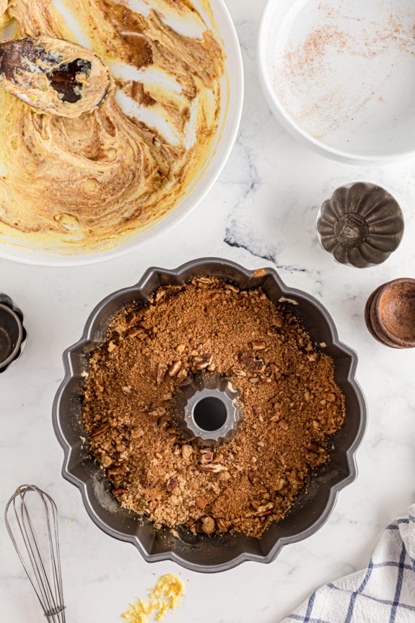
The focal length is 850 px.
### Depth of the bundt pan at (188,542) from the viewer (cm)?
72.3 cm

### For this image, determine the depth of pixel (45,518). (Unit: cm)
75.8 cm

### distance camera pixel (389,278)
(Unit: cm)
76.4 cm

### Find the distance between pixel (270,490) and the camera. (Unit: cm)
72.9 cm

